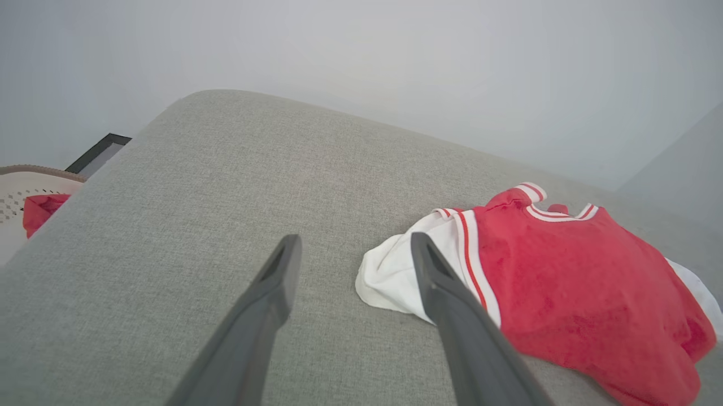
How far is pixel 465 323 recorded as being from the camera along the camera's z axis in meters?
0.07

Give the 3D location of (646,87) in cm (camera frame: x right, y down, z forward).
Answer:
(57.4, -21.1, 52.7)

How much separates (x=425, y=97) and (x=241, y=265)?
1.622ft

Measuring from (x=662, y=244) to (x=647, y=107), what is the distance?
0.37 meters

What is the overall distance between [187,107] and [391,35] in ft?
1.18

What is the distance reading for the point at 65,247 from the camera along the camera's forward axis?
8.23 inches

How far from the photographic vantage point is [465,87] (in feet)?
1.82

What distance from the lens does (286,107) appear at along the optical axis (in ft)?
1.34

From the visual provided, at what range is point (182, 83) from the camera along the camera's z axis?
616 millimetres

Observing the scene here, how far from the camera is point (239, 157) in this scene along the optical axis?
0.31 m

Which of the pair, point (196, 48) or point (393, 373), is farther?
point (196, 48)

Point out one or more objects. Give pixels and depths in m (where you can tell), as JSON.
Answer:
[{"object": "garment", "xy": [575, 288], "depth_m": 0.211}, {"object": "small red cloth", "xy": [40, 209]}, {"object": "beige perforated basket", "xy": [17, 195]}]

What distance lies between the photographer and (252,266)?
22.4 centimetres

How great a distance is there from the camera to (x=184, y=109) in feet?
1.20

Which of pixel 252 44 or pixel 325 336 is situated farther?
pixel 252 44

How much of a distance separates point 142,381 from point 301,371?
3.89 inches

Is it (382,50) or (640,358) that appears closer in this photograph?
(640,358)

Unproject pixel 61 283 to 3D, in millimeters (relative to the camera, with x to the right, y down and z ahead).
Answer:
(-218, 67, 191)
